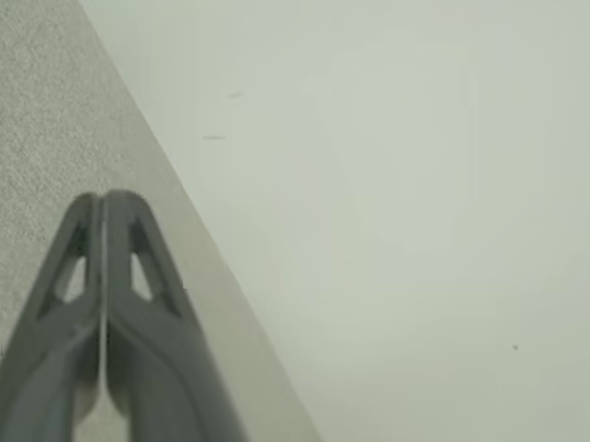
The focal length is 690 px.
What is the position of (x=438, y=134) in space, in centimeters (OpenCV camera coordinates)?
(13.0, -8.2, 69.7)

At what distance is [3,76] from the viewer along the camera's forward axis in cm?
29.0

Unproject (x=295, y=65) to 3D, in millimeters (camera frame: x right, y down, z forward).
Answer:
(1, -141, 636)

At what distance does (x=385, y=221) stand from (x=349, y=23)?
0.220 meters

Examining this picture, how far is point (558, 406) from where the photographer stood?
94.4 cm

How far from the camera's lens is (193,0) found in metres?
0.585

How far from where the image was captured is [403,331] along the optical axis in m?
0.846

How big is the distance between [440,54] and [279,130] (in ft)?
0.499

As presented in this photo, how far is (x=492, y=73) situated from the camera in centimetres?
66.9

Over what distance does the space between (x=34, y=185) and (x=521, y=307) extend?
67.2 cm

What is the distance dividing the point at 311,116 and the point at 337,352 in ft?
1.038

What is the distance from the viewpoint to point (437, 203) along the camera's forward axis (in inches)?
29.28

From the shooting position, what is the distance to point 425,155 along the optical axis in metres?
0.710

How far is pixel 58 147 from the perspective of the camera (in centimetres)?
32.3

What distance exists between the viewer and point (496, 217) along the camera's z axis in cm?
76.3

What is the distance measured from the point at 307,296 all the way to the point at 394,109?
9.28 inches

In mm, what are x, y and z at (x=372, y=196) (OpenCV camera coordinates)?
(75, -25, 730)
